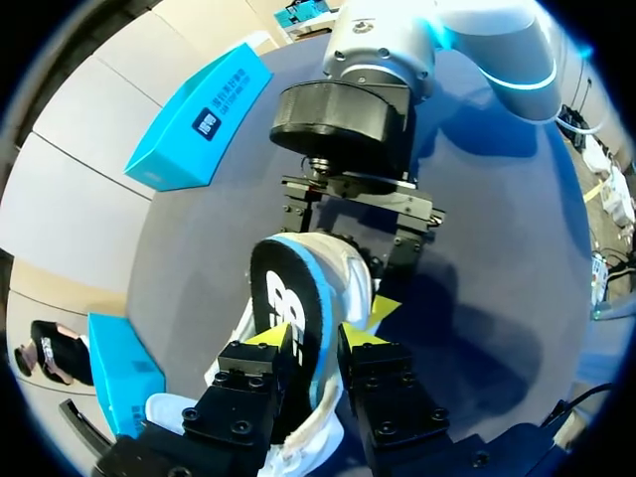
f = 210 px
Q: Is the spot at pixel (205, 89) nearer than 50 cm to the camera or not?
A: yes
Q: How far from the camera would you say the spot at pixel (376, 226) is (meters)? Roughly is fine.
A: I'd estimate 0.21 m.
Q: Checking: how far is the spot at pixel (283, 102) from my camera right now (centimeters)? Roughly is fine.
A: Roughly 8 cm.
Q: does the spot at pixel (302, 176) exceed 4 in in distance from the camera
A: yes
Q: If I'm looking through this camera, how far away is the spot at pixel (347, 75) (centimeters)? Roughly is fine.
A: 12 cm from the camera.
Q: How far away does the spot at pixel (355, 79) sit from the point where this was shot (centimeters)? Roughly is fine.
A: It's roughly 11 cm from the lens.
